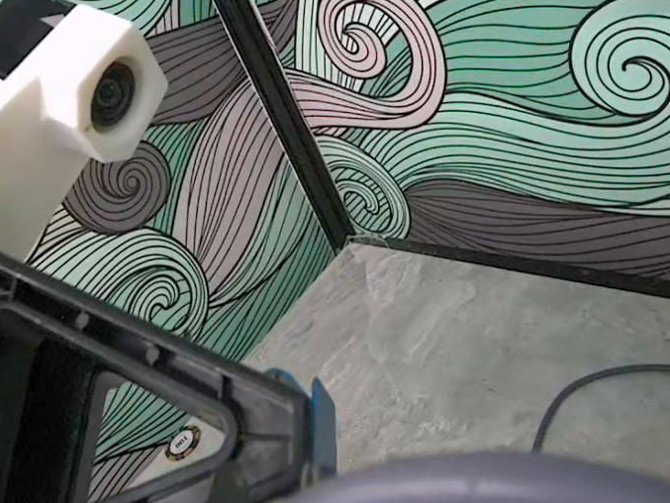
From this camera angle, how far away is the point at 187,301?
0.808 meters

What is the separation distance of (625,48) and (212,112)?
452 mm

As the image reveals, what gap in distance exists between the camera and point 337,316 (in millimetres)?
796

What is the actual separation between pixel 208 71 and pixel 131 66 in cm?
62.5

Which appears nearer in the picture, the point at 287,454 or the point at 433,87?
the point at 287,454

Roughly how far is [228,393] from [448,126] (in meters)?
0.615

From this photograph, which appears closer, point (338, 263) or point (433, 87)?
point (433, 87)

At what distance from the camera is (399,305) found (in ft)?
2.507

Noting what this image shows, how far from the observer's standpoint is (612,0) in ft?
1.729

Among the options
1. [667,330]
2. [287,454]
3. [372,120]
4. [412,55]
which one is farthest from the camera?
[372,120]

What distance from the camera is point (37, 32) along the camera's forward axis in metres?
0.168

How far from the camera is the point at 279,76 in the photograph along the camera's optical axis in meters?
0.812

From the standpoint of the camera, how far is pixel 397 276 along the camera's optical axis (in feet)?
2.647

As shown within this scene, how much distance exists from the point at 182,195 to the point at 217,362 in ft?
2.225

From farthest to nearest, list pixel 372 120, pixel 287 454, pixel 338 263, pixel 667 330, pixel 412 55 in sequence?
1. pixel 338 263
2. pixel 372 120
3. pixel 412 55
4. pixel 667 330
5. pixel 287 454

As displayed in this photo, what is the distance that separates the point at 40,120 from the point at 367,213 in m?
0.720

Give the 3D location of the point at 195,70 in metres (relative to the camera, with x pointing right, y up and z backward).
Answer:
(-0.167, 0.202, -0.764)

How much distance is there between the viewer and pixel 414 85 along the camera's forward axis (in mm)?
699

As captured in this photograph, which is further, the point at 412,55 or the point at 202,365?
the point at 412,55

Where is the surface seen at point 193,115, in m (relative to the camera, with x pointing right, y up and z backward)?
(-0.169, 0.153, -0.771)

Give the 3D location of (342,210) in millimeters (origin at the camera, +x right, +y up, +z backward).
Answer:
(8, 56, -905)

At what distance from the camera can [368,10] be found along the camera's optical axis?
0.669m

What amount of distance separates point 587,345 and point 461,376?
0.111 m
